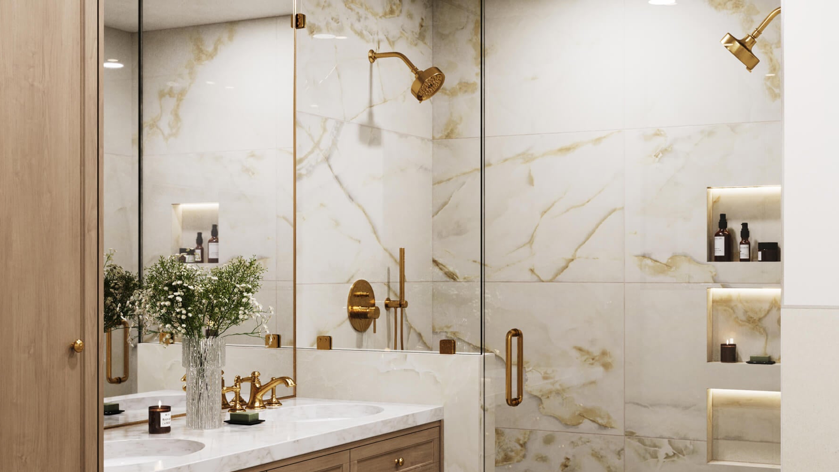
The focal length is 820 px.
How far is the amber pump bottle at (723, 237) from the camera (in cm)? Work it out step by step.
Edges: (723, 213), (723, 261)
Actual size ≈ 17.9 cm
Apparent size = 261 - 213 = 48 px
Depth = focal length · actual size / apparent size = 820 · 17.9 / 48 = 305.8 cm
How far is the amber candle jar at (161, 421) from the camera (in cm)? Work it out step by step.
Edges: (159, 405), (159, 433)
Actual size ≈ 8.1 cm
Apparent size = 433 - 405 = 28 px
Depth = focal length · actual size / apparent size = 820 · 8.1 / 28 = 237.2 cm
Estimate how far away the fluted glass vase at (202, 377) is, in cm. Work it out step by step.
Edges: (203, 337), (202, 429)
Actual size ≈ 27.4 cm
Apparent size = √((203 - 202)² + (429 - 337)²) = 92 px
Depth = focal length · actual size / apparent size = 820 · 27.4 / 92 = 244.2 cm
